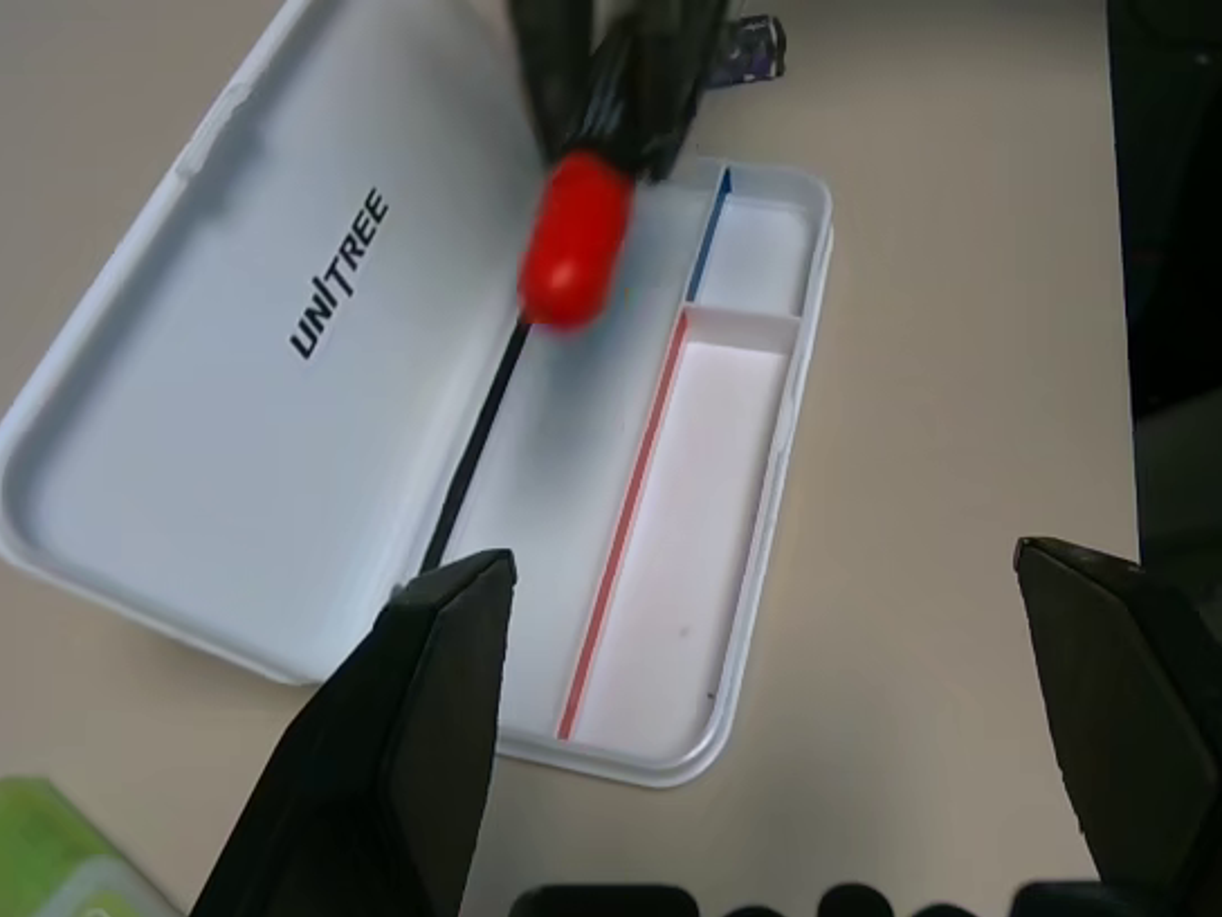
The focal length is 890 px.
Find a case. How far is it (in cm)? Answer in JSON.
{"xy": [225, 459], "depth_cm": 18.8}
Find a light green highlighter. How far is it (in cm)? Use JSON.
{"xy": [64, 900], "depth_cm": 19.4}
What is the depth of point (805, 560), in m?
0.235
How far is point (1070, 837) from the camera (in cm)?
20.0
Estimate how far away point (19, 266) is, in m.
0.279
